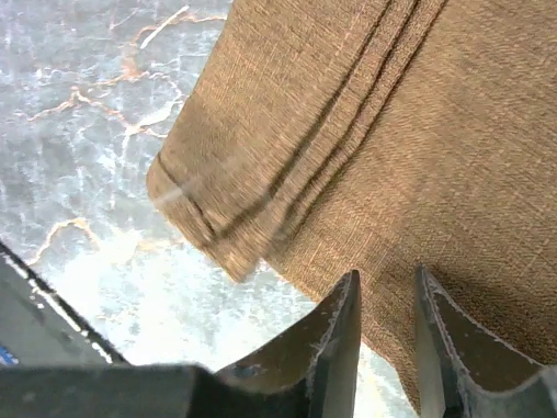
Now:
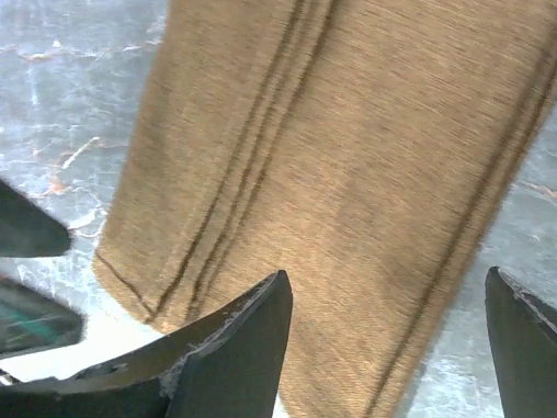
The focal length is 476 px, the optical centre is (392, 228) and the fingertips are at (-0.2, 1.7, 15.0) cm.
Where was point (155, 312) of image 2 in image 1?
[219, 236]
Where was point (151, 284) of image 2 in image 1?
[223, 197]
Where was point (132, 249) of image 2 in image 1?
[204, 148]
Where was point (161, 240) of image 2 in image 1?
[249, 145]
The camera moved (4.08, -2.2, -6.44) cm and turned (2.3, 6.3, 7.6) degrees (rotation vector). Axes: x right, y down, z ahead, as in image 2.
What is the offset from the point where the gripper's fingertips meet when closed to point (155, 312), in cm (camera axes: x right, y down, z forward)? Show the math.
Same point in image 1: (219, 236)
Lens distortion: small
With the camera's turn undone = (219, 236) rotated by (-2.3, -6.3, -7.6) degrees = (161, 284)
Parallax in y = 284 - 312 = -28 px
Pixels from centre = 284 - 228 = 56 px
Depth = (focal length × move down - pixels from centre × move ahead) / parallax = (476 × (-2.2) - 56 × (-6.44)) / (-28) = (-1047.2 - (-360.64)) / (-28) = -686.56 / (-28) = 24.5 cm
Right of the camera ≈ -12.3 cm
Down from the camera ≈ 4.3 cm
From the fingertips = (right, down, depth) - fingertips = (-12.3, 4.3, 24.5) - (-0.2, 1.7, 15.0) = (-12.1, 2.6, 9.5) cm
Between the fingers? no
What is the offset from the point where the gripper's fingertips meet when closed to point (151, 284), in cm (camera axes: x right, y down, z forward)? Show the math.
Same point in image 1: (223, 197)
Lens distortion: small
With the camera's turn undone = (223, 197) rotated by (-2.3, -6.3, -7.6) degrees = (160, 242)
Parallax in y = 242 - 284 = -42 px
Pixels from centre = 242 - 228 = 14 px
Depth = (focal length × move down - pixels from centre × move ahead) / parallax = (476 × (-2.2) - 14 × (-6.44)) / (-42) = (-1047.2 - (-90.16)) / (-42) = -957.04 / (-42) = 22.8 cm
Right of the camera = (x - centre x) × depth / focal length = (151 - 392) × 22.8 / 476 = -11.5 cm
Down from the camera = (y - centre y) × depth / focal length = (284 - 228) × 22.8 / 476 = 2.7 cm
From the fingertips = (right, down, depth) - fingertips = (-11.5, 2.7, 22.8) - (-0.2, 1.7, 15.0) = (-11.3, 1.0, 7.8) cm
Between the fingers? no
